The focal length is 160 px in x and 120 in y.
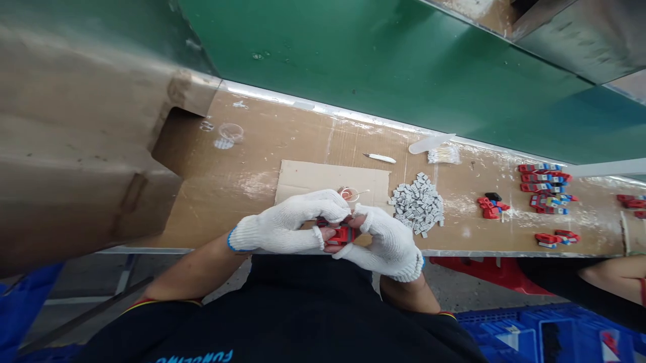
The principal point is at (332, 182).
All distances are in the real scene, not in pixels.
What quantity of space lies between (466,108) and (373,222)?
0.612 meters

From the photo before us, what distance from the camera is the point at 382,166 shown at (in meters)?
0.374

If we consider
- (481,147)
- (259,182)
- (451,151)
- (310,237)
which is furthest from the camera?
(481,147)

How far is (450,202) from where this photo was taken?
41.5 cm

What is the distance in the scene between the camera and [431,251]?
1.265ft

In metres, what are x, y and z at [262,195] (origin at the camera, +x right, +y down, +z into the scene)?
(-0.134, 0.032, 0.304)

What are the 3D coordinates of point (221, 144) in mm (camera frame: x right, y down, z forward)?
(-206, -95, 295)

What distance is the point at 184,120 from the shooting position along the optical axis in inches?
11.21

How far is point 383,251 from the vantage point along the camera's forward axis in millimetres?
167

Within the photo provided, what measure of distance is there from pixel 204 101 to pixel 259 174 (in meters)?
0.196

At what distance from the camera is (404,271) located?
7.58 inches

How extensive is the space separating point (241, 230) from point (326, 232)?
105 millimetres

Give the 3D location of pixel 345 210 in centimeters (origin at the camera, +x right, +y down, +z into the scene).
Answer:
(1.5, 4.0, 17.3)

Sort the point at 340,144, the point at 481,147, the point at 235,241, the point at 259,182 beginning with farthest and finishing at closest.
the point at 481,147, the point at 340,144, the point at 259,182, the point at 235,241

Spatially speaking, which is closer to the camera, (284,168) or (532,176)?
(284,168)

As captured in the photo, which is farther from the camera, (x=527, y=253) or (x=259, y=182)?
(x=527, y=253)

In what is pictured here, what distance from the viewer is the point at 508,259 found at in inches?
34.13

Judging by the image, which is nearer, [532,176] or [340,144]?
[340,144]

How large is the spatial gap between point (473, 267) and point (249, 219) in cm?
166.1

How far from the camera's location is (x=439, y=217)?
392mm

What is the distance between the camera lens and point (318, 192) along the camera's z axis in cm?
19.1

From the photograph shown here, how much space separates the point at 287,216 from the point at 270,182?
0.556ft

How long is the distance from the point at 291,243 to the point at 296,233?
1.3 cm
